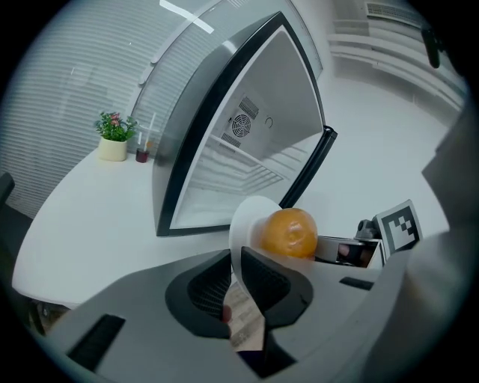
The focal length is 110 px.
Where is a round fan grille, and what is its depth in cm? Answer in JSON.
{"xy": [242, 124], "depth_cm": 36.3}
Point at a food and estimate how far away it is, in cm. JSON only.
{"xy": [290, 232], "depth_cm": 11.5}
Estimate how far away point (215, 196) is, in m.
0.369
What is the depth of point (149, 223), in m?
0.209
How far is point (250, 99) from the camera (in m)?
0.329
